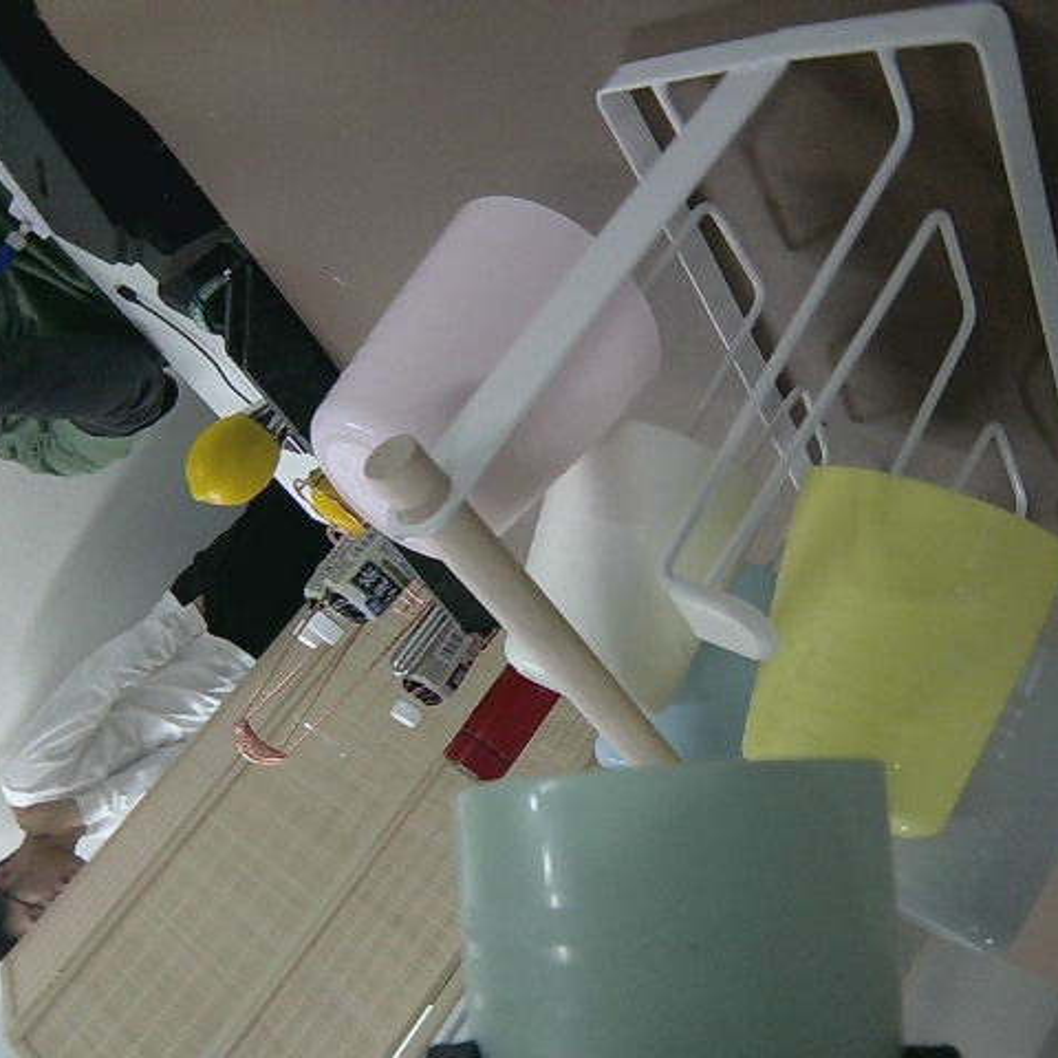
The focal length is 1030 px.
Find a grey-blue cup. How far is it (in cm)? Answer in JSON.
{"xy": [691, 909], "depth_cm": 11.9}
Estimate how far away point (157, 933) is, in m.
1.793
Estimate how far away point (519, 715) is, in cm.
100.8
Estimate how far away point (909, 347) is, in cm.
36.0
